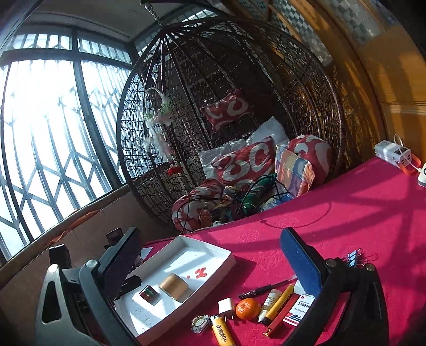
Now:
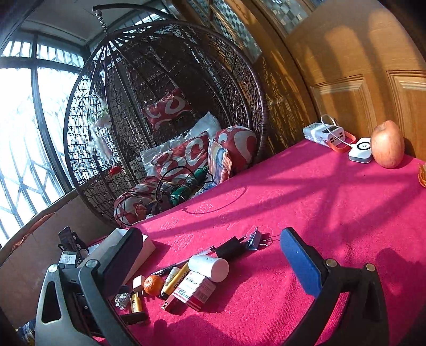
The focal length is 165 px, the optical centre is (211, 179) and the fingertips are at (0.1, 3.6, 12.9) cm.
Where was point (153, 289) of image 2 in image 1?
[250, 313]
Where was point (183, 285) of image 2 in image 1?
[295, 310]
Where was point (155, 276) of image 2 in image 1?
[251, 300]
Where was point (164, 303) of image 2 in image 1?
[266, 328]
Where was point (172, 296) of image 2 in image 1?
[281, 321]
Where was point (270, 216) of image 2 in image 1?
[362, 237]
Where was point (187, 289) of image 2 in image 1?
[301, 314]
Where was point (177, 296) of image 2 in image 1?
[290, 322]
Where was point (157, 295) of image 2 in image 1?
[252, 319]
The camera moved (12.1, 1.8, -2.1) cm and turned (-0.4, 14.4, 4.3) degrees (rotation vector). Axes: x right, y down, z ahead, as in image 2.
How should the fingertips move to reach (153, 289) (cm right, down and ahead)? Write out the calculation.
Same point in image 1: (250, 313)
Lens distortion: too large to triangulate
Depth ≈ 21.0 cm
Right of the camera ≈ -9.3 cm
Down from the camera ≈ 17.7 cm
Offset = (right, down, depth) − fingertips = (-9.3, 17.7, 21.0) − (0.1, 3.6, 12.9) = (-9.4, 14.1, 8.1) cm
Is that point where the fingertips would close? no
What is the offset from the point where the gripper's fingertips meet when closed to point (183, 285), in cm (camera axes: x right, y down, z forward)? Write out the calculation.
Same point in image 1: (295, 310)
Lens distortion: too large to triangulate
Depth ≈ 18.7 cm
Right of the camera ≈ -3.9 cm
Down from the camera ≈ 14.3 cm
Offset = (right, down, depth) − fingertips = (-3.9, 14.3, 18.7) − (0.1, 3.6, 12.9) = (-4.0, 10.7, 5.8) cm
Is that point where the fingertips would close? no
